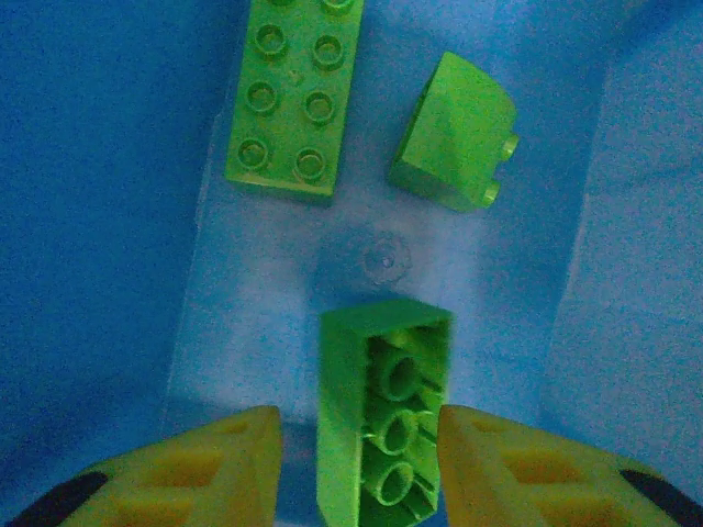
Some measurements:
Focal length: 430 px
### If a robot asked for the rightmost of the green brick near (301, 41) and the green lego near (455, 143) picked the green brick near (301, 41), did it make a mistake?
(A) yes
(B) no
A

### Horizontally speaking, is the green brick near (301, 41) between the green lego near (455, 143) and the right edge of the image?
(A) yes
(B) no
B

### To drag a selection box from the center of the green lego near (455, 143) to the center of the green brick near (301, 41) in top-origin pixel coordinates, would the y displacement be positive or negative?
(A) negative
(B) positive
A

